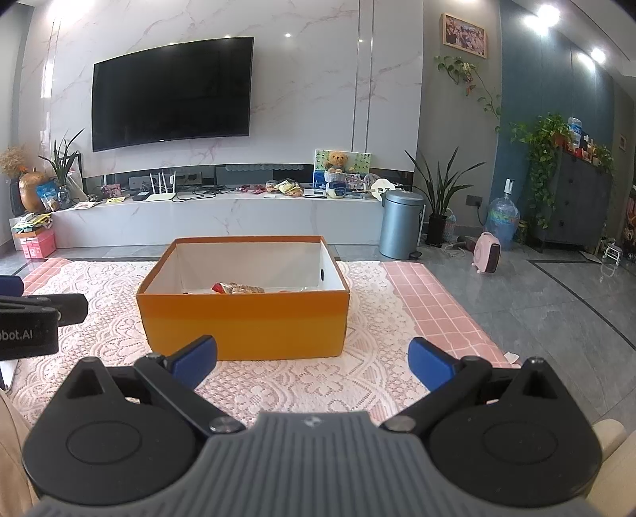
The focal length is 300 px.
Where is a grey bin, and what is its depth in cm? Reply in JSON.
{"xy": [400, 223], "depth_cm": 170.5}
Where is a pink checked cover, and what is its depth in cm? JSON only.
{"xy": [429, 302], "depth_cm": 59.4}
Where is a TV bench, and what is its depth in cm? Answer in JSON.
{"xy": [223, 223], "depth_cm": 182.5}
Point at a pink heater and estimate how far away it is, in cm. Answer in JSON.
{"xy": [487, 259], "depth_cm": 158.0}
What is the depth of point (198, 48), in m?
1.420
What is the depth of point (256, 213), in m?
1.821
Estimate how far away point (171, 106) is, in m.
1.580
